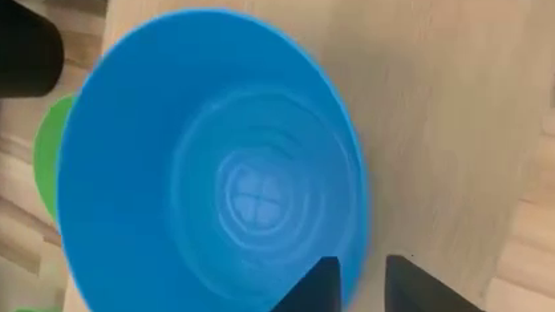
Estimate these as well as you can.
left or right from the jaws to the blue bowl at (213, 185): Left.
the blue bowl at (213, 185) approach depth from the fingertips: 7.2 cm.
